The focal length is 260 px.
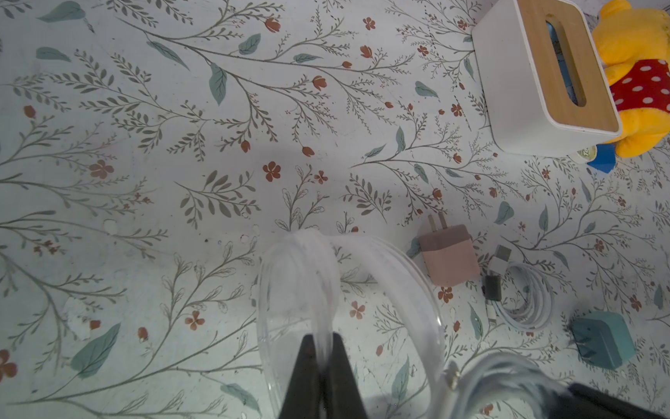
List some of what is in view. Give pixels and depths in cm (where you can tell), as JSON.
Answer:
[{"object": "pink charger", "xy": [449, 258], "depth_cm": 24.6}, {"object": "clear case", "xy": [352, 288]}]

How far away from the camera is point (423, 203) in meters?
0.262

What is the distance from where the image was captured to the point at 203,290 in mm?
190

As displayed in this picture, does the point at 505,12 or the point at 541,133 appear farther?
the point at 505,12

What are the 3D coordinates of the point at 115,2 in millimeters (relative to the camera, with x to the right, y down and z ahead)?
(-189, -168, 212)

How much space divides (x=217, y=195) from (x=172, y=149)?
49 mm

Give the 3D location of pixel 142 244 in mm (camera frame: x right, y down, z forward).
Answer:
(-138, 24, 185)

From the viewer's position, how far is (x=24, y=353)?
0.510ft

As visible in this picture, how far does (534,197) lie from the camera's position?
30.7 centimetres

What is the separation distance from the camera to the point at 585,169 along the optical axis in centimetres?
34.4

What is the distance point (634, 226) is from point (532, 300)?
0.207 metres

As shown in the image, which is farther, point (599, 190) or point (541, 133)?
point (599, 190)

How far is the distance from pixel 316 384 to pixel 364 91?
0.834ft

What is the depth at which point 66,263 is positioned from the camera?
169 mm

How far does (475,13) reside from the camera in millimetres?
351

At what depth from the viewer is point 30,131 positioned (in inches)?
6.98

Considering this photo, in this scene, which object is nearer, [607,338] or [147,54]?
[147,54]

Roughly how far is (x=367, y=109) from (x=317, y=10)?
116 mm
